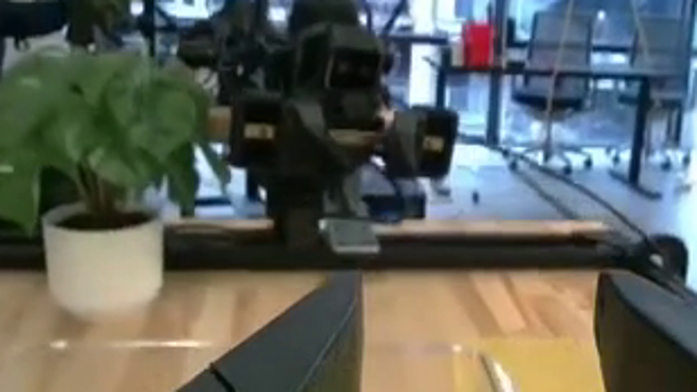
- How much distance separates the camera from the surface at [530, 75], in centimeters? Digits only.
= 463.4
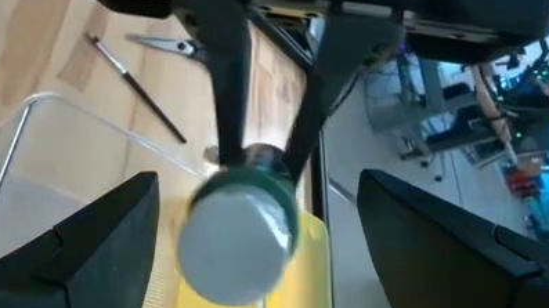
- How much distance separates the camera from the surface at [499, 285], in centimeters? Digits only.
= 6.6
